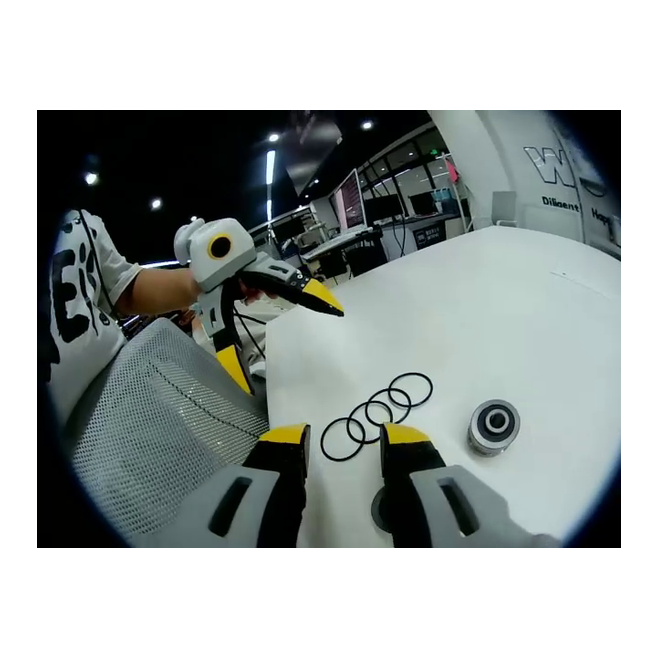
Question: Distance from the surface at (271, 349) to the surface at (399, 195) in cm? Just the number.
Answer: 437.2

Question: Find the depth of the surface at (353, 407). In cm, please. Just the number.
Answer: 18.2

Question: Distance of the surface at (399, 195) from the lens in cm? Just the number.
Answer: 320.1

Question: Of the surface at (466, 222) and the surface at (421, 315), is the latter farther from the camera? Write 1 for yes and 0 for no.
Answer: 0

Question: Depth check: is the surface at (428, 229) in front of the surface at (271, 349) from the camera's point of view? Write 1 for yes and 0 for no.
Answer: 0

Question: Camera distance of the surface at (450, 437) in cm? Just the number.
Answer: 11.5

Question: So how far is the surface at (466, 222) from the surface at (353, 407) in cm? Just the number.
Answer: 264.7

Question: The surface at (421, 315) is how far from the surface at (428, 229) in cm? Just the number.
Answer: 203.2

